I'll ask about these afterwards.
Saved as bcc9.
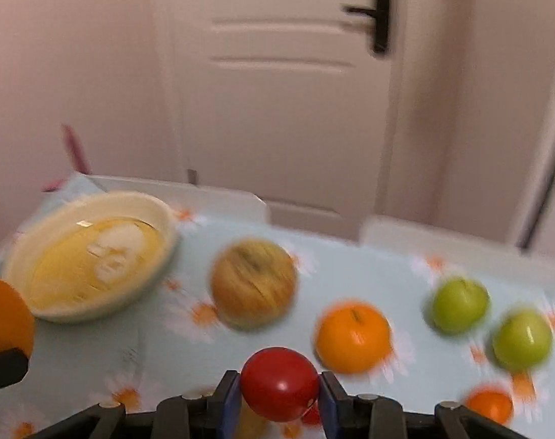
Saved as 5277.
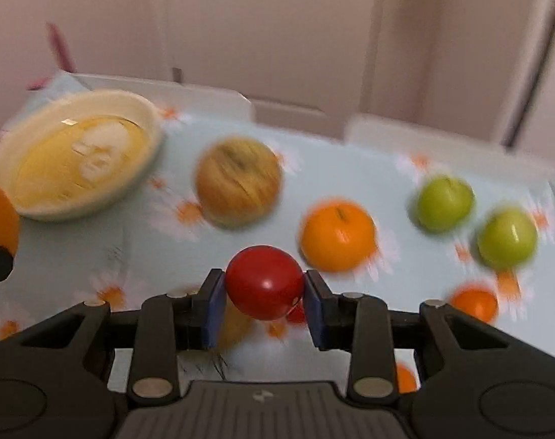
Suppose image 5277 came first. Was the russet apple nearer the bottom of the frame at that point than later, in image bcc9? no
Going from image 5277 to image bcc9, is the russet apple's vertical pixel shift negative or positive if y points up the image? negative
